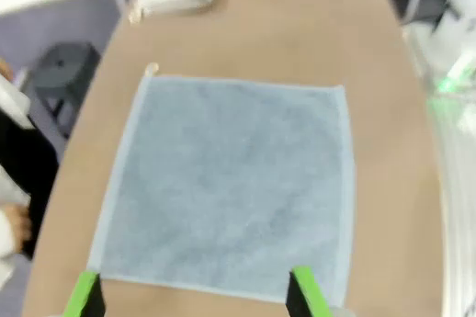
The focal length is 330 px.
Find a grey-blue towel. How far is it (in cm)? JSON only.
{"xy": [230, 193], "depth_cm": 45.4}
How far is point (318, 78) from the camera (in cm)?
51.3
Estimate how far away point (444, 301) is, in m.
0.343
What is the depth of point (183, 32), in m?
0.605
